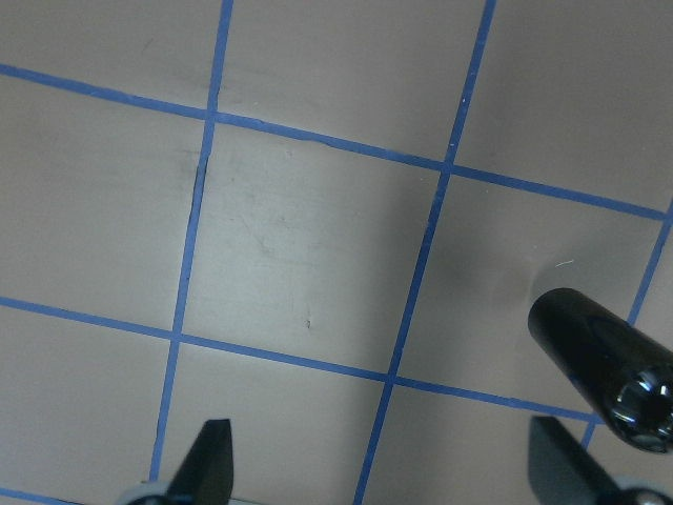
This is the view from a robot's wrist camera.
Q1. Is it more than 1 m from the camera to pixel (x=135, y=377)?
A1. no

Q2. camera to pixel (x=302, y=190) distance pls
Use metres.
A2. Pixel (x=302, y=190) sits about 0.498 m away.

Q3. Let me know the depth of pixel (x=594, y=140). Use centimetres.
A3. Approximately 48.9 cm.

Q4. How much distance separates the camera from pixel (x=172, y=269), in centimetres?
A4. I'd estimate 51.4 cm.

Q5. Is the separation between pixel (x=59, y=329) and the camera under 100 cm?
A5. yes

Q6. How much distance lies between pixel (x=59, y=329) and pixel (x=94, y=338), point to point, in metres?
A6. That's roughly 0.038 m.

